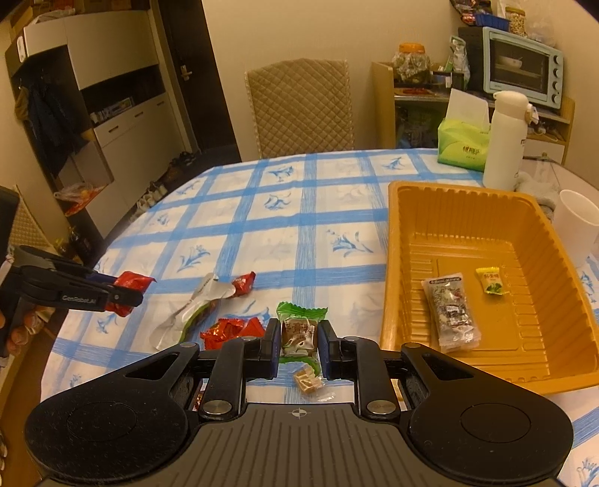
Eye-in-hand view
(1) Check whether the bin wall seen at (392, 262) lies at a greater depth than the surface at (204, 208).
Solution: No
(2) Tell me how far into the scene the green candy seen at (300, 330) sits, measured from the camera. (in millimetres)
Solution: Close to 135 mm.
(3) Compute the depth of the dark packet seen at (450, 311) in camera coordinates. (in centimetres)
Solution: It's 23.6 cm away.
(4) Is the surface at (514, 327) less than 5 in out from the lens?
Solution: No
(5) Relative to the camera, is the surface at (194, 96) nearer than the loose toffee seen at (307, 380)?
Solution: No
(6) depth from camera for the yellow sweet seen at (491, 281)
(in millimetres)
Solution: The depth is 257 mm.
